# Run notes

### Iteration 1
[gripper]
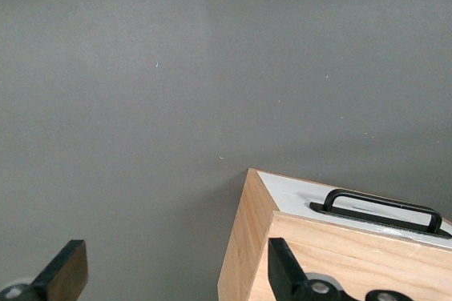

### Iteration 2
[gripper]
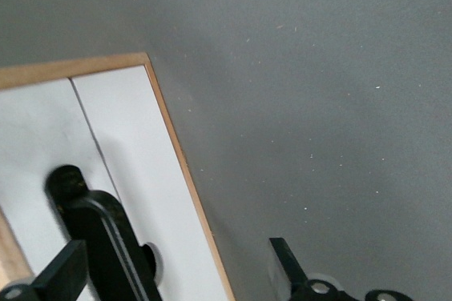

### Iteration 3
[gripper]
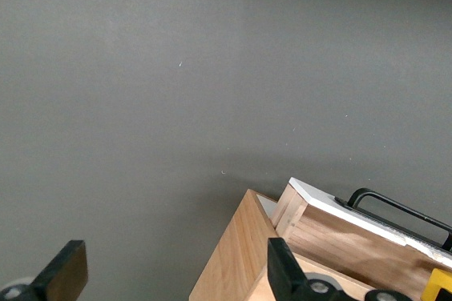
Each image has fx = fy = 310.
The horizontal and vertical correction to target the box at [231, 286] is 59 mm to the right and 170 mm down.
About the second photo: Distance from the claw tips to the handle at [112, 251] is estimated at 47 mm.
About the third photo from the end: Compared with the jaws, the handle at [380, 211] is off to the right.
